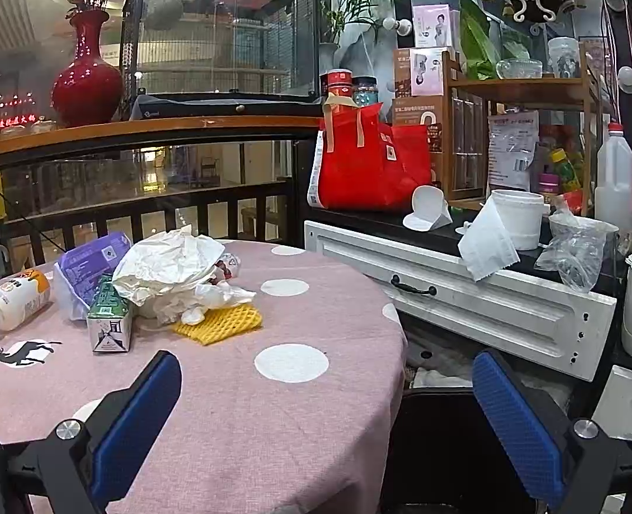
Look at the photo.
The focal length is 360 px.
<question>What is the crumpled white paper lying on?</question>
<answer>A table with a pink cloth</answer>
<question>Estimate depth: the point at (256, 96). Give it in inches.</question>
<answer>37.6</answer>
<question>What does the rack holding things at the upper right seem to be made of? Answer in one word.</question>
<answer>Wood</answer>
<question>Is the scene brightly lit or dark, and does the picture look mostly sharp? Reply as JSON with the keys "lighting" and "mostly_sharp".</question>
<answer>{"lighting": "bright", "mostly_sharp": true}</answer>
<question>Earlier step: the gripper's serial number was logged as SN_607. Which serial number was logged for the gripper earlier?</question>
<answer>SN_607</answer>
